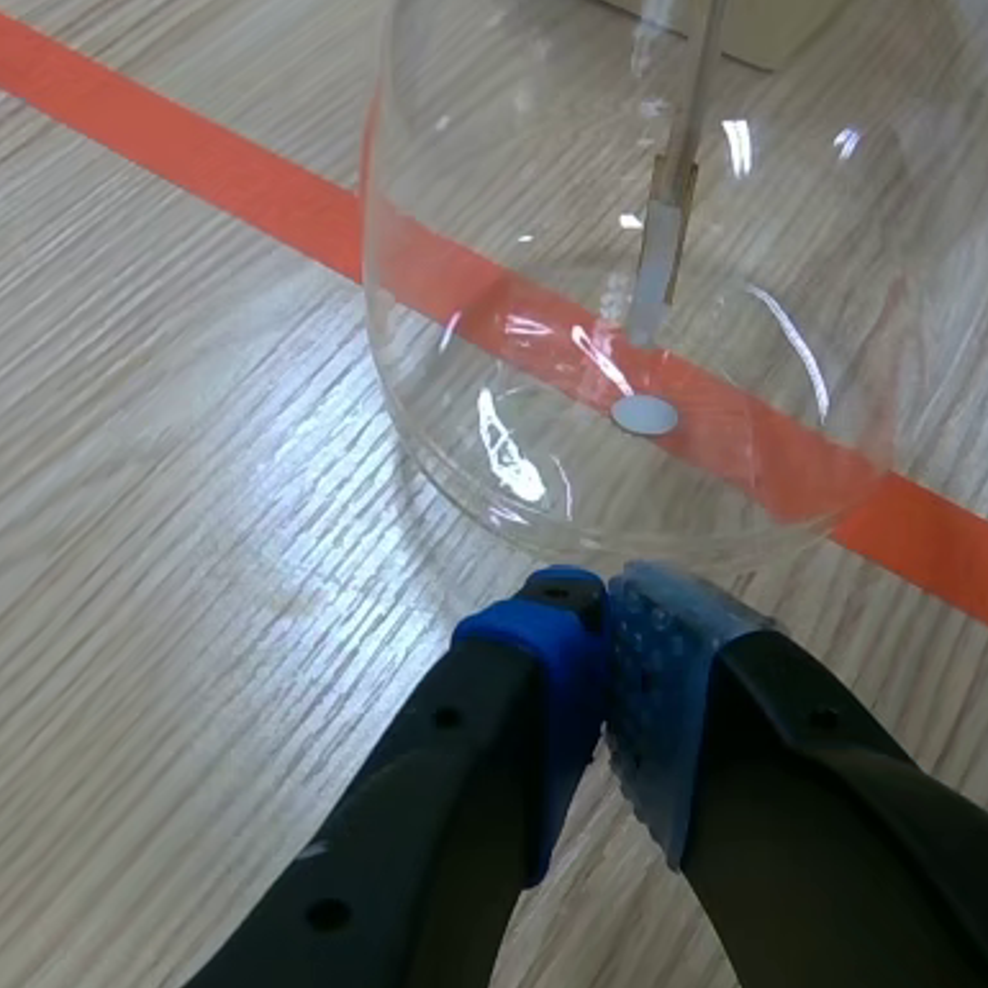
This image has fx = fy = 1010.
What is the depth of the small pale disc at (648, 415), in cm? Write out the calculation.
True size ~ 1.2 cm
Endpoints: (611, 408), (677, 421)
Size in the image = sqrt((677 - 611)**2 + (421 - 408)**2) = 67 px
Depth = focal length * true size / size in the image = 1010 * 1.2 / 67 = 18.1 cm
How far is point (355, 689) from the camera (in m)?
0.161
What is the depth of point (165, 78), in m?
0.232
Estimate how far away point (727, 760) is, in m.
0.099
